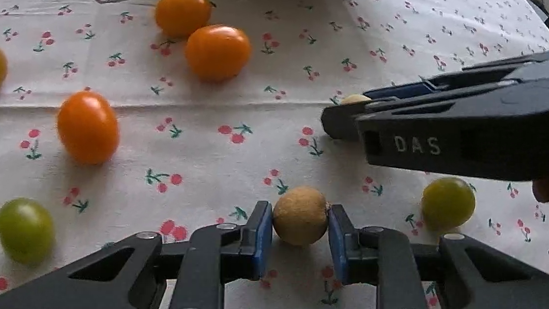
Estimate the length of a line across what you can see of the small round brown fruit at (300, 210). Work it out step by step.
Physical size ≈ 2.5 cm
Opposite edges: (300, 186), (300, 246)
Apparent size = 246 − 186 = 60 px
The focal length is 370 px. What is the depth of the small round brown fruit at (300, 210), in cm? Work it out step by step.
Distance = focal length × physical size / apparent size = 370 × 2.5 / 60 = 15.4 cm
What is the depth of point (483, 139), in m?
0.09
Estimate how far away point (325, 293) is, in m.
0.16
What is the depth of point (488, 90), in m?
0.12
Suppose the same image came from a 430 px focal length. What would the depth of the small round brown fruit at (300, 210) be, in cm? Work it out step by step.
Distance = focal length × physical size / apparent size = 430 × 2.5 / 60 = 17.9 cm
